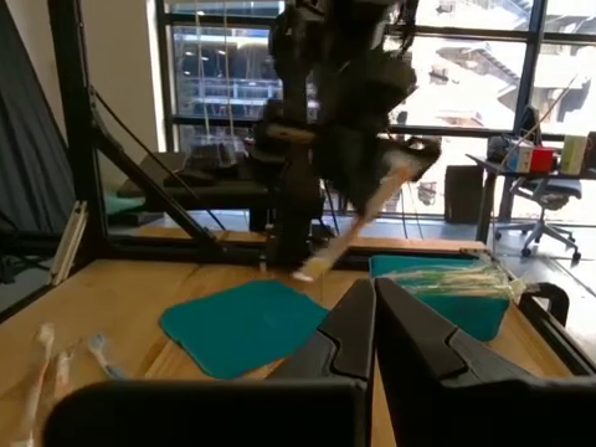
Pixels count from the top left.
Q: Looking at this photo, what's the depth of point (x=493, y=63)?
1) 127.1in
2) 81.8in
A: 1
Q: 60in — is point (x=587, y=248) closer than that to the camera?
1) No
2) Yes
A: 1
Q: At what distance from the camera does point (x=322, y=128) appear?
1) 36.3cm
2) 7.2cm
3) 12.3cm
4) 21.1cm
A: 1
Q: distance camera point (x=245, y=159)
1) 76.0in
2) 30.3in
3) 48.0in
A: 3
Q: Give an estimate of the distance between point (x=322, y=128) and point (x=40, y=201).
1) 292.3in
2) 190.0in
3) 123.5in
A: 3
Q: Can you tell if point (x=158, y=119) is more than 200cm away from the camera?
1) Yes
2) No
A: 1
